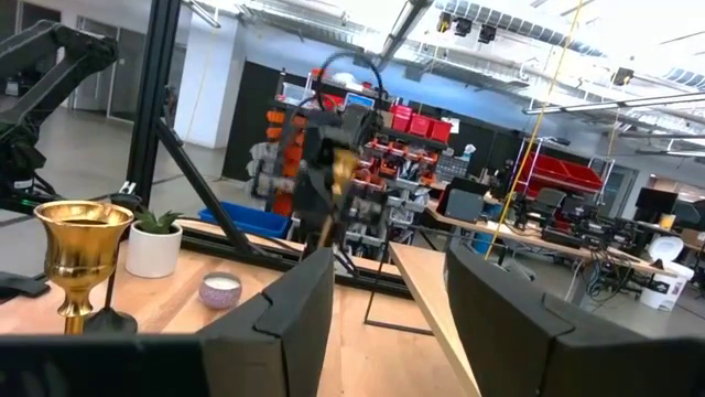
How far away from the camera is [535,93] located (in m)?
4.527

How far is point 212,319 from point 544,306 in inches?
20.38

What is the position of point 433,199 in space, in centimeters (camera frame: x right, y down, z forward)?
(57.4, -1.7, 259.2)

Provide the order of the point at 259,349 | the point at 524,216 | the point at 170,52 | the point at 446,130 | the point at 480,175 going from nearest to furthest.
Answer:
the point at 259,349 → the point at 170,52 → the point at 446,130 → the point at 524,216 → the point at 480,175

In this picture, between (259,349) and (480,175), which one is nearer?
(259,349)

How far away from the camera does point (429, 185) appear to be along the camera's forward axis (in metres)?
2.362

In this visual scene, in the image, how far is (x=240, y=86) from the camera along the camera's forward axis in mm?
4698

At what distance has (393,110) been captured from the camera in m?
2.271

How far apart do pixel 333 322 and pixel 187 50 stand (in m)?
5.390

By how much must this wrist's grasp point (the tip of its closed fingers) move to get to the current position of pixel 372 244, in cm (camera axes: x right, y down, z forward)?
(11.3, 26.2, 224.5)

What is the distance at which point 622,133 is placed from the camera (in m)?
4.716

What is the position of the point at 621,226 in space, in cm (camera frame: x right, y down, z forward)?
(205.7, 19.3, 272.2)

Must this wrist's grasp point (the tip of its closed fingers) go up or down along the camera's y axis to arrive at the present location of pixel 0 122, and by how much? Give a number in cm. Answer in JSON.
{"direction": "up", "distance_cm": 15.6}

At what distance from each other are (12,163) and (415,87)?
4518 millimetres

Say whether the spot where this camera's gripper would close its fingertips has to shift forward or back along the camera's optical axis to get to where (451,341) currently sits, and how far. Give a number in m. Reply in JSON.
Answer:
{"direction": "forward", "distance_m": 0.202}

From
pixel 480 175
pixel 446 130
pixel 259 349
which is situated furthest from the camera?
pixel 480 175

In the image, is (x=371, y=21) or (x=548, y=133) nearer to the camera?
(x=371, y=21)

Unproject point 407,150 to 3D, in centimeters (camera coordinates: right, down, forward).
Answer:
(33.6, -32.3, 227.7)

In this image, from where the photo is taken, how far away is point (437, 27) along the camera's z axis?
3848mm

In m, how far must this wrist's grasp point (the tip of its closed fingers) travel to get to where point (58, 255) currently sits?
0.122

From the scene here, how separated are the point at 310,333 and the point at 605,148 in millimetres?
5875

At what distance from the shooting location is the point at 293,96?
284.2cm

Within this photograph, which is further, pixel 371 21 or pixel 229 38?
pixel 229 38

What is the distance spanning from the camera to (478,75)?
4.579m

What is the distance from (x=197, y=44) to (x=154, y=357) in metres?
5.734

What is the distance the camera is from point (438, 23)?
3848 millimetres

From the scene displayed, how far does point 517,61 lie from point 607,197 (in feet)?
7.532
